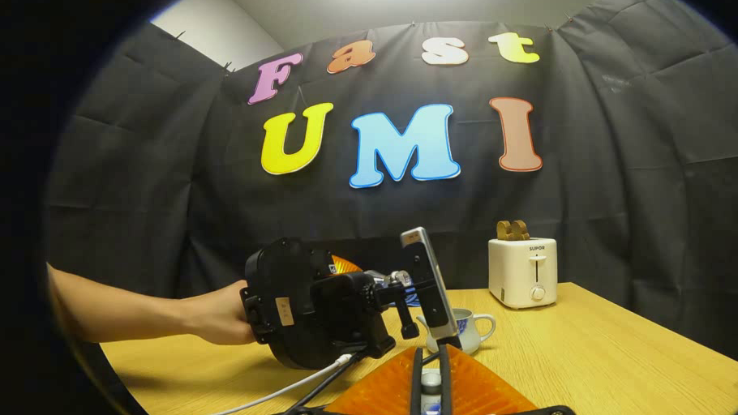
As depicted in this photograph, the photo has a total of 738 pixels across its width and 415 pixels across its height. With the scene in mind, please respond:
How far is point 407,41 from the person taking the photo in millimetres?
932

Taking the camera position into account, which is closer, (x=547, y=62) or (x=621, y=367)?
(x=621, y=367)

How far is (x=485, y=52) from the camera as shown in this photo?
2.695 ft

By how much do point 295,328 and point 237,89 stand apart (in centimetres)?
136.1

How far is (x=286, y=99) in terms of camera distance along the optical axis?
3.295ft

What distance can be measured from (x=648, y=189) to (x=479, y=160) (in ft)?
1.788

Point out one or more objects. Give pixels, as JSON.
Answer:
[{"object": "lid", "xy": [431, 400]}]

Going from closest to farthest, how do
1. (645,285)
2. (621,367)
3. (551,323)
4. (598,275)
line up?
(621,367)
(551,323)
(645,285)
(598,275)

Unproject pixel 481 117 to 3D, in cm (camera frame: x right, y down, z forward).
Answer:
(35.4, -35.5, 76.5)

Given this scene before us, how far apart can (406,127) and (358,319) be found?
2.496 ft

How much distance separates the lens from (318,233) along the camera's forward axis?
851 mm

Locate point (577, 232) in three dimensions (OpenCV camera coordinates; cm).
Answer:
(63.4, 7.1, 61.1)

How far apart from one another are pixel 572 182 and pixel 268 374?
3.112 ft

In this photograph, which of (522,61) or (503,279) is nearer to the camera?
(503,279)

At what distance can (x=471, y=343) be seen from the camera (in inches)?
11.42

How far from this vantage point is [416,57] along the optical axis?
893mm

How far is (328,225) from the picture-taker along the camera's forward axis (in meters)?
0.843

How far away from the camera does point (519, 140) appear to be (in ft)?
2.359
